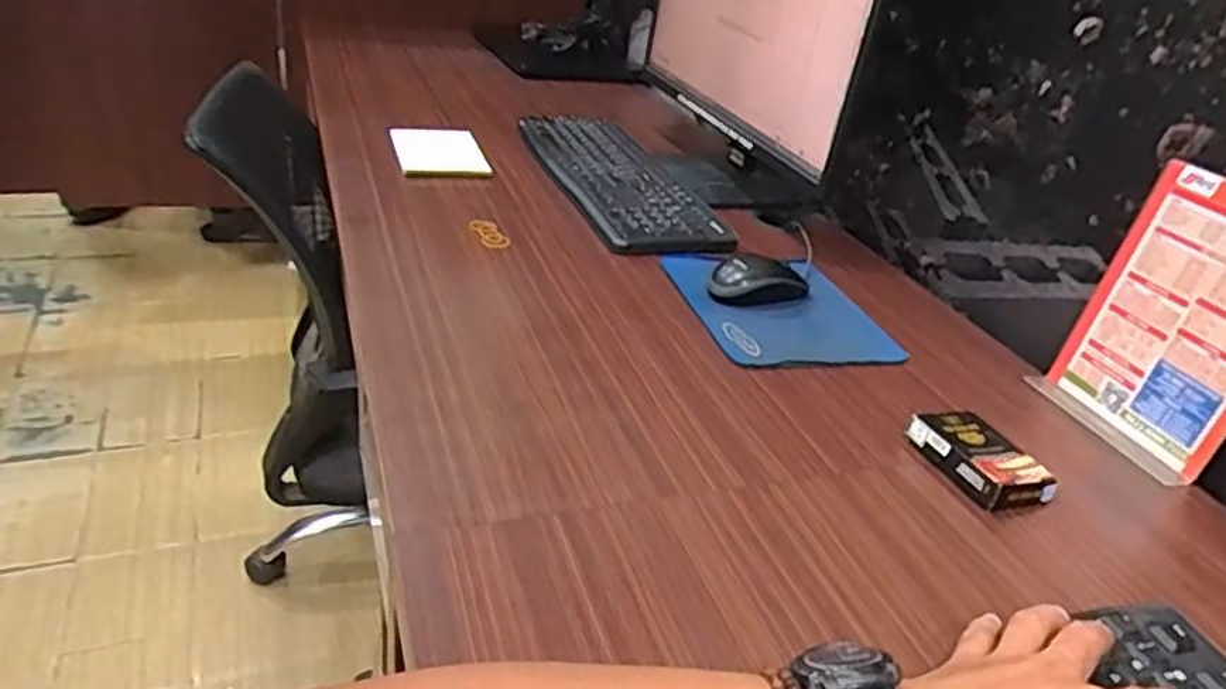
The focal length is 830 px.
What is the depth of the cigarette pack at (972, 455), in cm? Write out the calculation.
Edge pixels: (918, 412), (1043, 505)
Actual size ≈ 11.4 cm
Size in the image = √((1043 - 918)² + (505 - 412)²) = 156 px
Depth = focal length · actual size / size in the image = 830 · 11.4 / 156 = 60.7 cm
